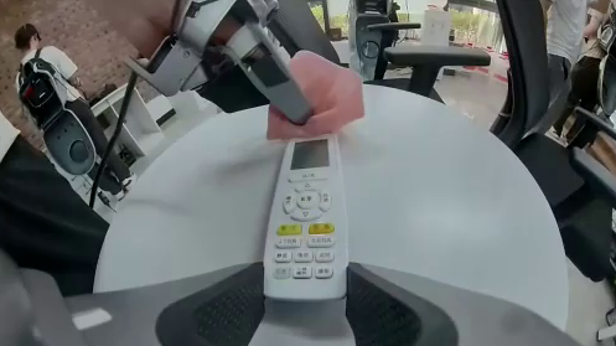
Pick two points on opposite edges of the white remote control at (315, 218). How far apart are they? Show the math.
Actual span ≈ 5.2 cm
Edges: (269, 218), (346, 218)
Span in pixels = 346 - 269 = 77 px
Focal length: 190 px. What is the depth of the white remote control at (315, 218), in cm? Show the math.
Depth = focal length · actual span / span in pixels = 190 · 5.2 / 77 = 12.8 cm
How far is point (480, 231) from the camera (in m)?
0.111
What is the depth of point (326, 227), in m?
0.119
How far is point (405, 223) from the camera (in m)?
0.132
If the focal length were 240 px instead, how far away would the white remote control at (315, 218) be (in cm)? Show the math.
Depth = focal length · actual span / span in pixels = 240 · 5.2 / 77 = 16.2 cm
